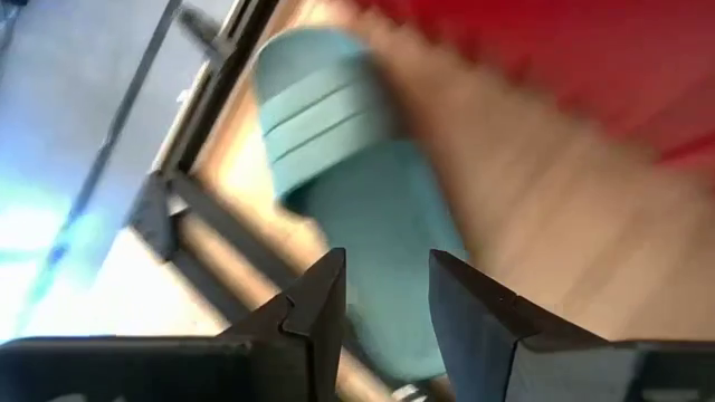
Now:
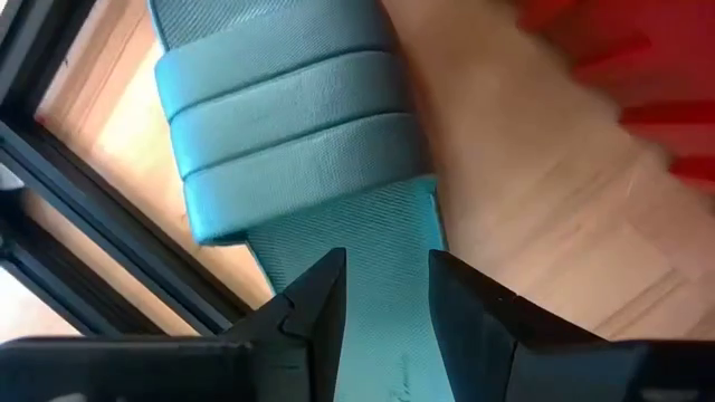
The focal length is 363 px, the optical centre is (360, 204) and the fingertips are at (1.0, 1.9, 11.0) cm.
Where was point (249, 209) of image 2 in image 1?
[303, 170]
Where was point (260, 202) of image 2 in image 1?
[310, 165]
